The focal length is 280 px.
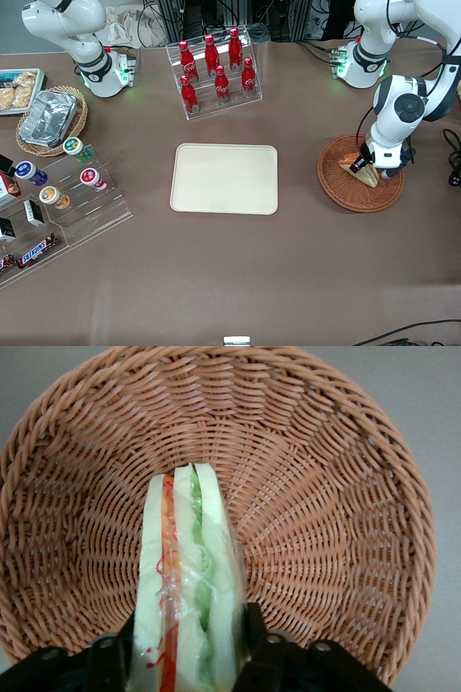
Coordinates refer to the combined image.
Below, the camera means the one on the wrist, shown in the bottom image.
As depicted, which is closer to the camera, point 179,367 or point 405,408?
point 179,367

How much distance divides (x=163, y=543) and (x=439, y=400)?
0.749 ft

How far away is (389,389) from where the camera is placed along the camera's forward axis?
8.31 inches

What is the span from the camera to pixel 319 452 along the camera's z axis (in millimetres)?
202

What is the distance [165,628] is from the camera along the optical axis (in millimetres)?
126

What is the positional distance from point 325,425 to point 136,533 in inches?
6.19

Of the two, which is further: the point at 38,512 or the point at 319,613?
the point at 319,613

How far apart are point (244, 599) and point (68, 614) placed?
0.511 ft

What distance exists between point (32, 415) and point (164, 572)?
0.125 m

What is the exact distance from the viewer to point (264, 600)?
22.4 centimetres

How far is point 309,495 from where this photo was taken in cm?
21.1

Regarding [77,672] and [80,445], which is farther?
[80,445]

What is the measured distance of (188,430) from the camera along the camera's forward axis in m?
0.205

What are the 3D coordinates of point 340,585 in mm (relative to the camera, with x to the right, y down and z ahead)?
(86, 49, 221)

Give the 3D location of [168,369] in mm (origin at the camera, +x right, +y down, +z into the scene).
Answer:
(-39, -93, 170)

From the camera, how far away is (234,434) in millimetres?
206

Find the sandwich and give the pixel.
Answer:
[188, 585]

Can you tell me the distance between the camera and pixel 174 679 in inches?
4.73
